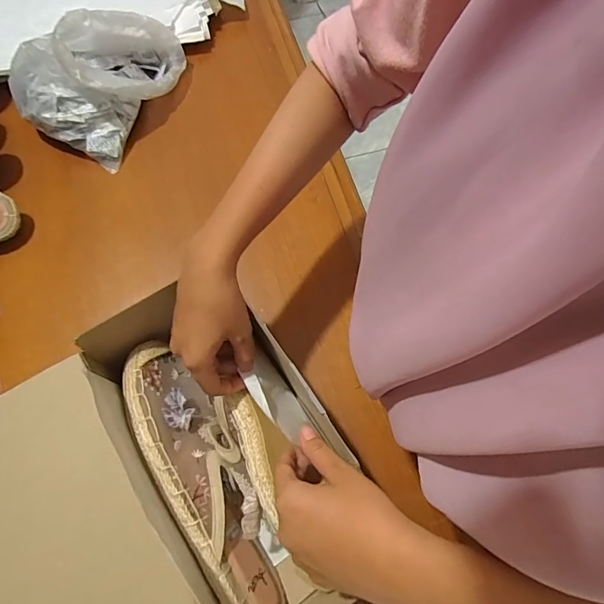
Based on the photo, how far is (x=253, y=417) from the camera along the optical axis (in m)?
0.387

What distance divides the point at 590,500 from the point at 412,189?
0.508ft

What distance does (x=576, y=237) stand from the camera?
13.2 cm

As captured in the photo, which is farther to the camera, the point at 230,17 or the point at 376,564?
the point at 230,17

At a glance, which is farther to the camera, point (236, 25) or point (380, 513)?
point (236, 25)

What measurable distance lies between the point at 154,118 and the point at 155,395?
1.386 ft

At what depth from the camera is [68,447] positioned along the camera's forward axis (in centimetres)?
34.6

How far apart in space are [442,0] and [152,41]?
550 mm

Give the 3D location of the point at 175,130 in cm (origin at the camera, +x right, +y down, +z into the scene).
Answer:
(-18.7, -25.5, 60.9)

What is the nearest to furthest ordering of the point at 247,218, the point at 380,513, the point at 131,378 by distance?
the point at 380,513
the point at 247,218
the point at 131,378

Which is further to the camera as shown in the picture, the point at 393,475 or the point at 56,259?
the point at 56,259

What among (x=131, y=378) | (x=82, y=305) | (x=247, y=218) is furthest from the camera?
(x=82, y=305)

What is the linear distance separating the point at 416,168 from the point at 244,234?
0.538 feet

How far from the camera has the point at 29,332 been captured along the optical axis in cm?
49.4

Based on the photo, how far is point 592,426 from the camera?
5.97 inches

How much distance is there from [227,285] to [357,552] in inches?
7.88

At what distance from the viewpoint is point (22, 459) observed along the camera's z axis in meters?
0.342

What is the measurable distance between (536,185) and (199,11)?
0.696 m

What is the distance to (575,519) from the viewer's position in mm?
180

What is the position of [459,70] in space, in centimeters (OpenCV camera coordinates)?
(6.4, -9.5, 16.9)

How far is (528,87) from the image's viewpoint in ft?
0.511

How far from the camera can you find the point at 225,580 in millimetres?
337

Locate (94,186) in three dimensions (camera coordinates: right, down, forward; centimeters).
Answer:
(-28.7, -16.0, 57.0)
